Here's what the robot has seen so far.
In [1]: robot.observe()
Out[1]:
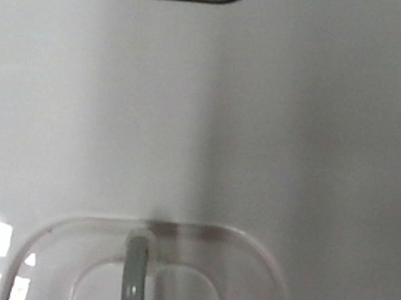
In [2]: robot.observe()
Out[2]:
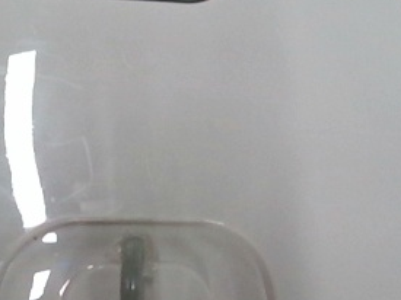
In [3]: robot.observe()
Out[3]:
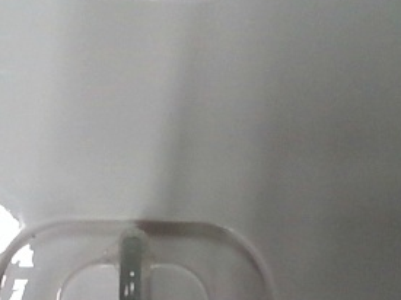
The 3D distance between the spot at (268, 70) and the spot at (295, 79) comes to 0.010 m.
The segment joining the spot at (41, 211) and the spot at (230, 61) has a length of 0.087 m.
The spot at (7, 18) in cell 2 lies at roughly 0.186 m from the camera.
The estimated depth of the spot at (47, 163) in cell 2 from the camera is 0.185 m.
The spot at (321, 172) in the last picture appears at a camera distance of 0.210 m.
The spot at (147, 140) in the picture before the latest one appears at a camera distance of 0.192 m.
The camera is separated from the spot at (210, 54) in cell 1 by 0.228 m.
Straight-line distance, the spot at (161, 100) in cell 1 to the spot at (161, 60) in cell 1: 0.016 m.
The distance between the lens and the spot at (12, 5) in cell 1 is 0.225 m.
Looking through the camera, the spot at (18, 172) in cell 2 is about 0.182 m away.
